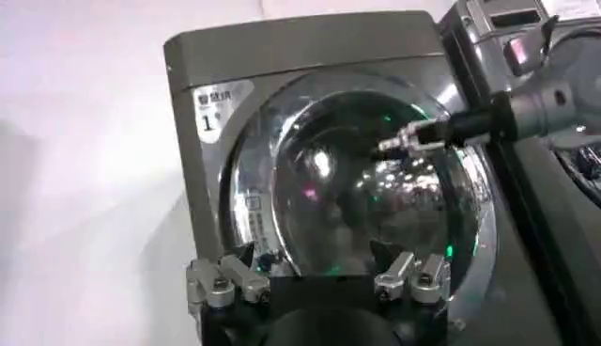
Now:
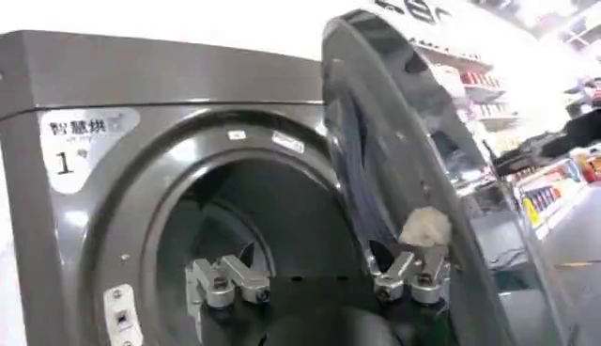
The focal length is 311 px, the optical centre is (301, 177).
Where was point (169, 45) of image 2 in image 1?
[275, 23]
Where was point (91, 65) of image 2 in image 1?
[220, 49]
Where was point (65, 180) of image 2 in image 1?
[208, 135]
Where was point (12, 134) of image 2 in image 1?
[179, 106]
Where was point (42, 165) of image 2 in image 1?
[195, 125]
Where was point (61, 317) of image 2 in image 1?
[210, 224]
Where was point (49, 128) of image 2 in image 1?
[198, 99]
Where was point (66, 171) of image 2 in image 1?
[208, 128]
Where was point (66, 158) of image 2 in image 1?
[208, 119]
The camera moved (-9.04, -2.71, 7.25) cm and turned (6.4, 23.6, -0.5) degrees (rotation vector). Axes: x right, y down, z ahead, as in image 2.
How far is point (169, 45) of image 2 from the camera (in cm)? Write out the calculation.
Same point in image 1: (275, 23)
Lens distortion: small
Corrected for the turn = (275, 23) rotated by (-6.4, -23.6, 0.5) degrees = (140, 47)
Disparity in x = 140 − 169 = -29 px
Pixels from centre = 140 − 301 = -161 px
Depth = (focal length × move right − pixels from centre × move ahead) ÷ disparity = (311 × (-9.04) − (-161) × 7.25) ÷ (-29) = (-2811.44 − (-1167.25)) ÷ (-29) = -1644.19 ÷ (-29) = 56.7 cm
